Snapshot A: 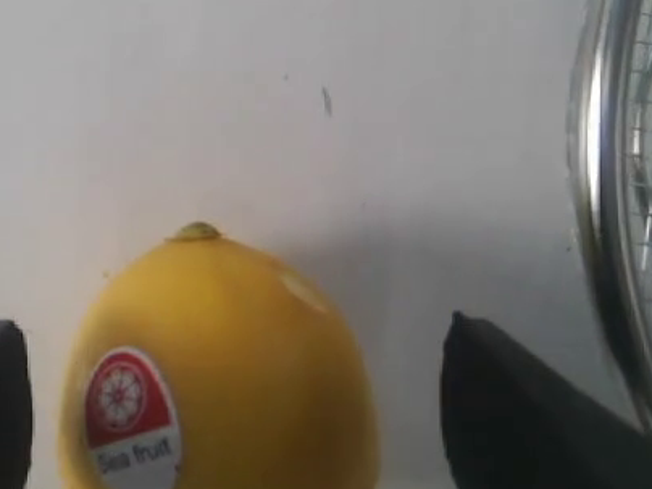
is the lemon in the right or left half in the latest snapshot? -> Left
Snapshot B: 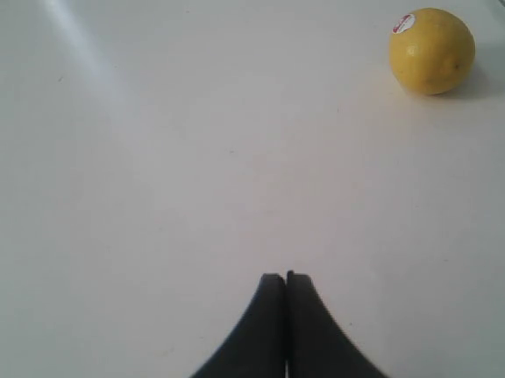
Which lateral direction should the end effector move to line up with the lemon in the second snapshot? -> Right
